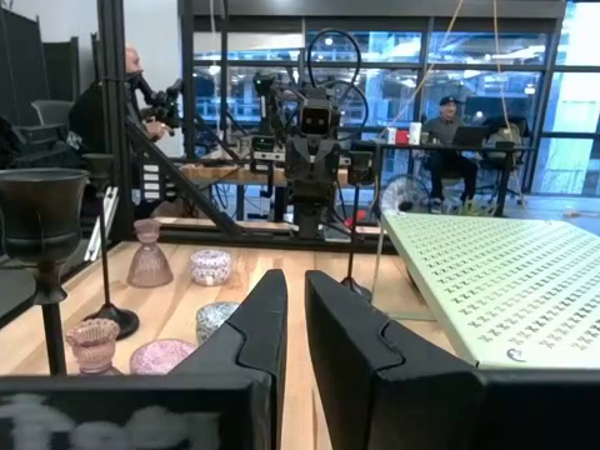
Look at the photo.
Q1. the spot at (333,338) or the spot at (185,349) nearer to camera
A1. the spot at (333,338)

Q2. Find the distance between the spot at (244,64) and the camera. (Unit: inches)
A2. 150.4 inches

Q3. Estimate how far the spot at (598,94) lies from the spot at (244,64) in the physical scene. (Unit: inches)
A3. 138.3 inches

